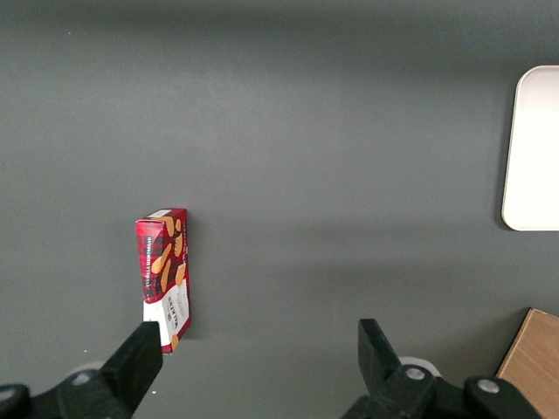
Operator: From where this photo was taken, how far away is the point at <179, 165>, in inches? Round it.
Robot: I'd estimate 21 in.
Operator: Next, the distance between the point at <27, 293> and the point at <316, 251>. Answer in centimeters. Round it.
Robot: Around 48 cm, point to point.
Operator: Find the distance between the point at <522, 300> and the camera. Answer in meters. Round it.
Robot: I'd estimate 0.57 m.
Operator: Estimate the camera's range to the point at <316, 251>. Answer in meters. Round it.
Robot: Looks like 0.55 m.
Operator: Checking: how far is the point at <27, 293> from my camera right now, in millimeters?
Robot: 551 mm from the camera.
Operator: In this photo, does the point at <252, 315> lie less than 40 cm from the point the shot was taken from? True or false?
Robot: False
